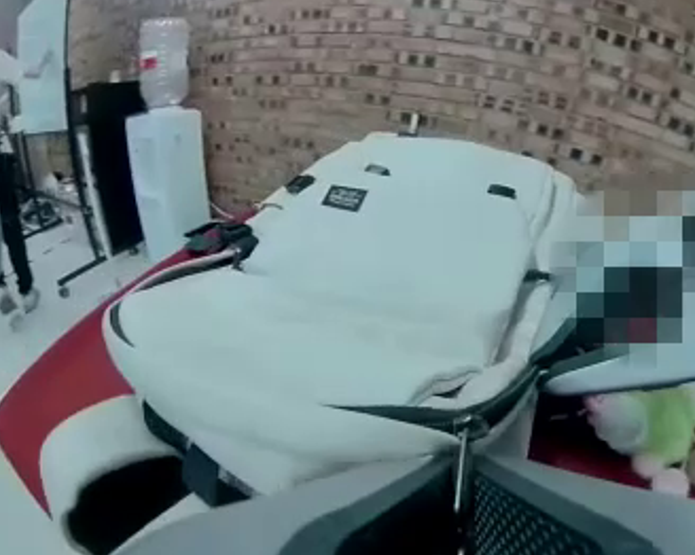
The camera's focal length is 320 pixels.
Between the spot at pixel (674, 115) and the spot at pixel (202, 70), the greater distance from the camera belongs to the spot at pixel (202, 70).
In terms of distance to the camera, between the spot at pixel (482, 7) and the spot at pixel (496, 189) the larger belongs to the spot at pixel (482, 7).
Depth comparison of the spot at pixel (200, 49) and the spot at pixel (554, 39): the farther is the spot at pixel (200, 49).
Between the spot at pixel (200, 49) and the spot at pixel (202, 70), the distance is 12 centimeters.
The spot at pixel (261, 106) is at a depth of 160 centimeters.
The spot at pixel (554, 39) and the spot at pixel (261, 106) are 136 centimeters apart.
